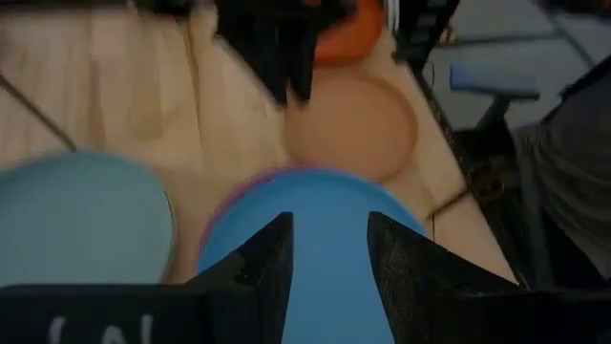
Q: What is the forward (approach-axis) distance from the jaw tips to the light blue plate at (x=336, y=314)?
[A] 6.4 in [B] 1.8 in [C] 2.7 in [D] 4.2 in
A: D
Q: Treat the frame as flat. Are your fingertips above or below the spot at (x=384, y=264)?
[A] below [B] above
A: B
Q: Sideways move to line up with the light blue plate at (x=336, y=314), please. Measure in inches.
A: Right: 0.5 in.
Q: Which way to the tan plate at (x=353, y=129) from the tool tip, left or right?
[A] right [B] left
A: A
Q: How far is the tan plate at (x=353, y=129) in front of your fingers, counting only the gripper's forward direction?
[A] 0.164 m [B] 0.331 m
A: B
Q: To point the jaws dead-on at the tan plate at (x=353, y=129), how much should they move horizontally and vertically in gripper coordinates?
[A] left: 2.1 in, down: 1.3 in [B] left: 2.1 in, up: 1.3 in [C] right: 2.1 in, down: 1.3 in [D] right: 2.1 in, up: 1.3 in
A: C
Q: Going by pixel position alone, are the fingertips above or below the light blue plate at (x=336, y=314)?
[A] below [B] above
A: B
